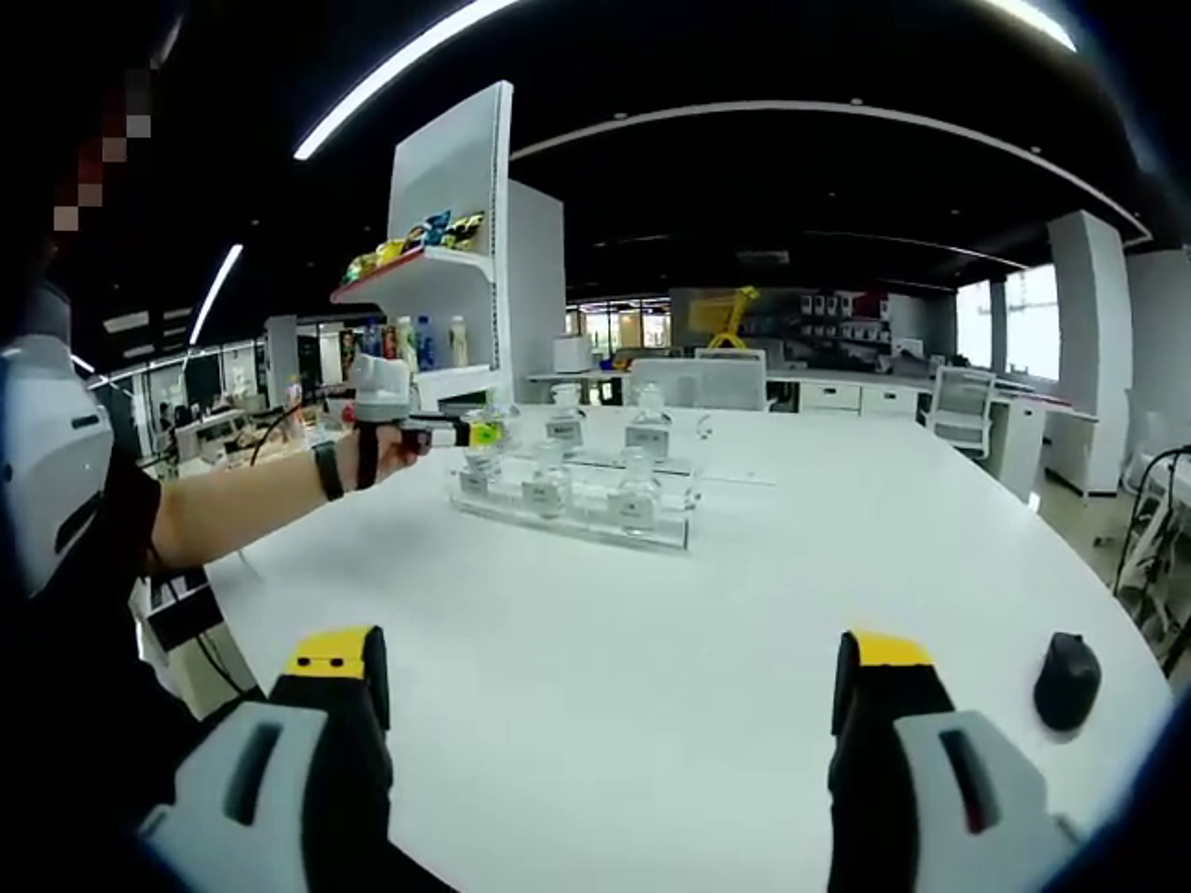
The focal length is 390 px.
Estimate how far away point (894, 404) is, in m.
1.966
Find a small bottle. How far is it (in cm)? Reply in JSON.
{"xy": [635, 503], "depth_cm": 40.5}
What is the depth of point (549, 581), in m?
0.346
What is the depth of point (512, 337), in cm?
317.2
